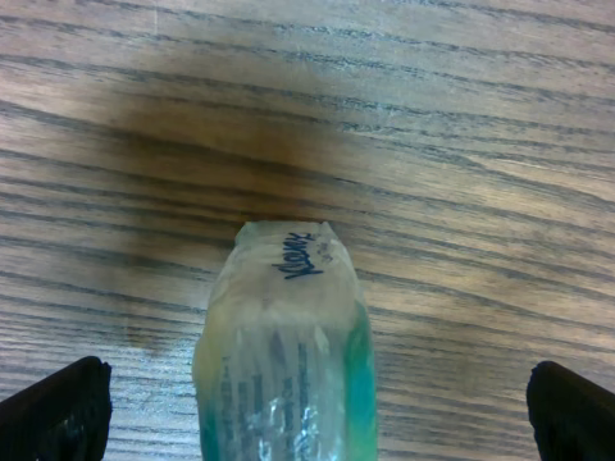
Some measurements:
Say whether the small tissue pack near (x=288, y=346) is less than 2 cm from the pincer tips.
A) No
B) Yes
A
